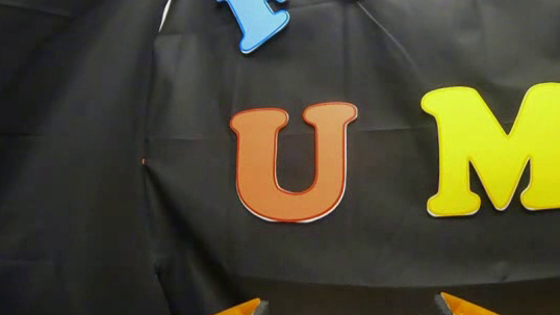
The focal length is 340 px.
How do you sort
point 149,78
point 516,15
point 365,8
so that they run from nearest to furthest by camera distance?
point 516,15 → point 365,8 → point 149,78

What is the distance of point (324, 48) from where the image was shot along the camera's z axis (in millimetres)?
700

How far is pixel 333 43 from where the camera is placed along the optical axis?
2.274ft

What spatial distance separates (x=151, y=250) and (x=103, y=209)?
0.558 ft

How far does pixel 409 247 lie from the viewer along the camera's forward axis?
0.580m

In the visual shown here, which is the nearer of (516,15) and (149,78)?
(516,15)

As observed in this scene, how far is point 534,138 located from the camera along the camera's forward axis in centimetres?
48.3

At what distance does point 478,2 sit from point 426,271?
66.8 cm

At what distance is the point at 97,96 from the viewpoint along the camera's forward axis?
2.330 feet

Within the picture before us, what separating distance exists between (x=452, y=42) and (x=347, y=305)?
0.669 metres

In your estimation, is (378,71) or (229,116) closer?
(378,71)

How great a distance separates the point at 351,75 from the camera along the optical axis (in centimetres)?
66.6

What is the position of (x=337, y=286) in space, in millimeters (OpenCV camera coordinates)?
(110, 304, 629)

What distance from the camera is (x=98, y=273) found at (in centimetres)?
64.7

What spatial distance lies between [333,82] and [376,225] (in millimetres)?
348

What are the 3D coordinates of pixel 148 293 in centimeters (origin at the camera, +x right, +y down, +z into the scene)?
(-35.4, 38.2, 73.2)

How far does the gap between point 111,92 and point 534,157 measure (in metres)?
0.952

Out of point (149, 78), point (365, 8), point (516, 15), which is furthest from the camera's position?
point (149, 78)

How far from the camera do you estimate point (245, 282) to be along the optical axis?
2.337 feet

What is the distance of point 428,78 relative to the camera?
23.23 inches

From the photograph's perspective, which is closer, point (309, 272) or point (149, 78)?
point (309, 272)

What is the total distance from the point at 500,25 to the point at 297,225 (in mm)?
651

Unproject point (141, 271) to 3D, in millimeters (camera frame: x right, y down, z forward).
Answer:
(-362, 315, 734)
